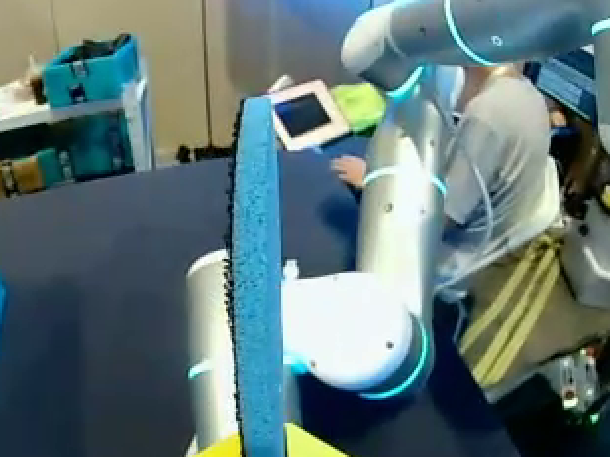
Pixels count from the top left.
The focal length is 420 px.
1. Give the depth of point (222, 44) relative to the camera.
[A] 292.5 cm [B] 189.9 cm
B
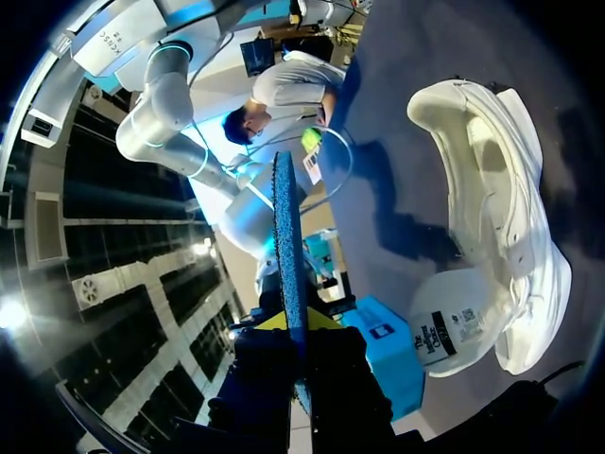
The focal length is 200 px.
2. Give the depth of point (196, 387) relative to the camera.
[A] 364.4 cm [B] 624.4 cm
A
